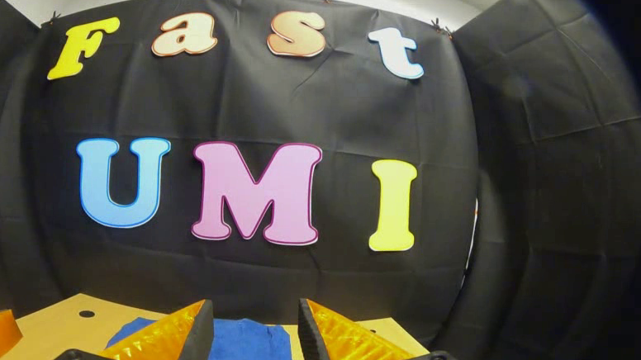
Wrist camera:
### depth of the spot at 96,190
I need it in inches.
I'd say 22.5in.

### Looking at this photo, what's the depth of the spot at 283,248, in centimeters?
That's 68.7cm.

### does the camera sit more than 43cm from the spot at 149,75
Yes

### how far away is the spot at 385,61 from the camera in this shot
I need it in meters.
It's 0.836m away.

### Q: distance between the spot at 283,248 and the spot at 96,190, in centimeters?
They're about 59.7cm apart.

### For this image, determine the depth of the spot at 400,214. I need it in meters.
I'd say 0.754m.

